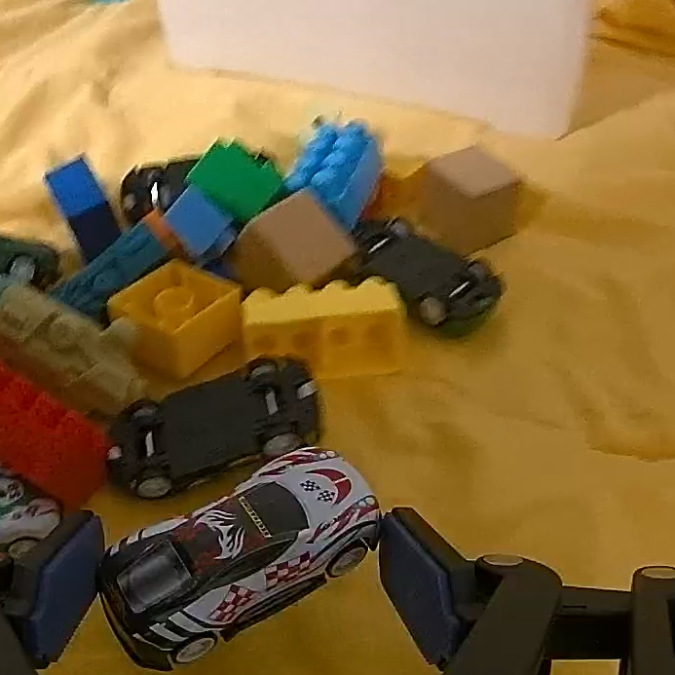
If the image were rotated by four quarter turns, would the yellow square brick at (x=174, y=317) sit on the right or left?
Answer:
left
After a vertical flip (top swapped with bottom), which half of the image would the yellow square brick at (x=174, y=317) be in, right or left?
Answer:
left
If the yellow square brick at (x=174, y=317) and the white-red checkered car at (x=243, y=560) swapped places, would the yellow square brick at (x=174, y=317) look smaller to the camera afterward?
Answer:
no
